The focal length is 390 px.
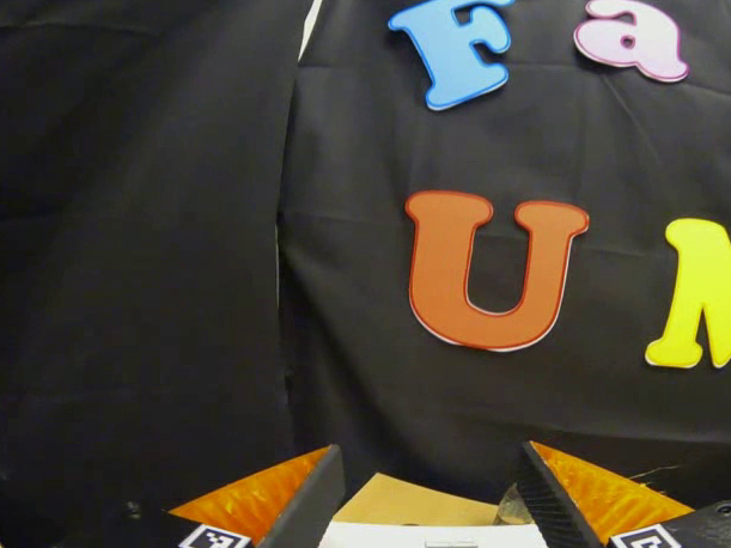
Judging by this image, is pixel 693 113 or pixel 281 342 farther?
pixel 281 342

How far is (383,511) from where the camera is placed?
0.525 metres

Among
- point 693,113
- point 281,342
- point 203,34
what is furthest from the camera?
point 281,342

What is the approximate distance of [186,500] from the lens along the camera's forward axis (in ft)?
1.930

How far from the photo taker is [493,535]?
0.472 feet

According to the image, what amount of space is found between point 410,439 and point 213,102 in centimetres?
78.1

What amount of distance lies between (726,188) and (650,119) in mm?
189

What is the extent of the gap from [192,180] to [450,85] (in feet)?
1.595

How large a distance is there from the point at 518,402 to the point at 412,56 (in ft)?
2.485

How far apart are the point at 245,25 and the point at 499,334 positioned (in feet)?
2.651

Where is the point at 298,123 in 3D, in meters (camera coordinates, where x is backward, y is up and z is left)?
(-0.705, 0.335, 0.146)

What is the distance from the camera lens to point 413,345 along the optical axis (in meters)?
0.669

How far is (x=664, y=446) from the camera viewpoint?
1.489 feet

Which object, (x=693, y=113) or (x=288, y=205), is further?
(x=288, y=205)

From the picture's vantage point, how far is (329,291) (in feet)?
2.340

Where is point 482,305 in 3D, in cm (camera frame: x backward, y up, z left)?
(-61.8, -6.1, -19.6)

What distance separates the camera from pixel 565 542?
72mm

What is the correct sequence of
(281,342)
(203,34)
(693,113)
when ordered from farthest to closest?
(281,342), (203,34), (693,113)

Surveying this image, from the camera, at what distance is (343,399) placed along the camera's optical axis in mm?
747

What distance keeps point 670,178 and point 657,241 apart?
0.406ft

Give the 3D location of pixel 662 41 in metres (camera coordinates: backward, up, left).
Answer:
(-0.400, 0.490, -0.489)

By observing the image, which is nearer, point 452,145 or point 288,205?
point 452,145

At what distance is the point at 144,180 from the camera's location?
1.712ft
